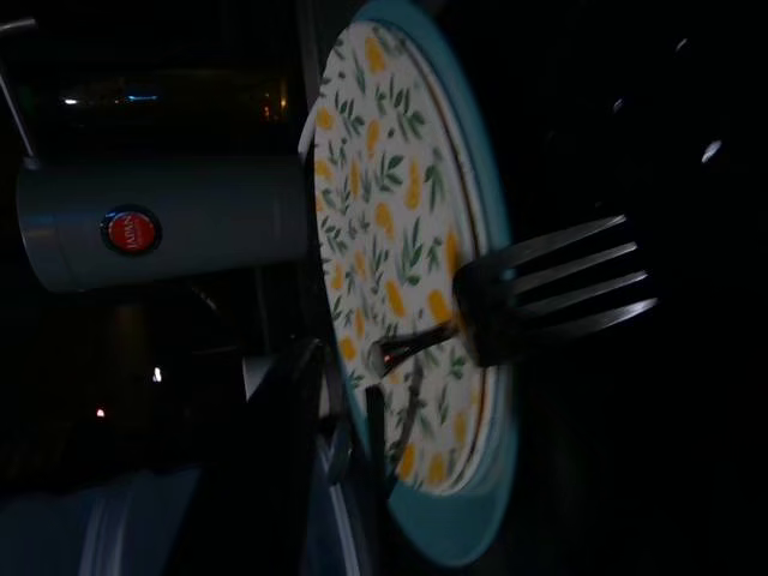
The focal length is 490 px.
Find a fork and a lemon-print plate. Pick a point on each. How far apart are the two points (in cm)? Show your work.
Fork: at (497, 333), depth ~ 10.4 cm
Lemon-print plate: at (396, 222), depth ~ 20.3 cm
Gap across the image ~ 4.1 cm
Depth gap = 20.3 - 10.4 = 9.9 cm
Total distance = sqrt(gap across the image**2 + depth gap**2) = sqrt(4.1**2 + 9.9**2) = 10.7 cm
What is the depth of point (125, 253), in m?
0.426
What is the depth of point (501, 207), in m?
0.124
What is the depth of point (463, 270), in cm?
12.2
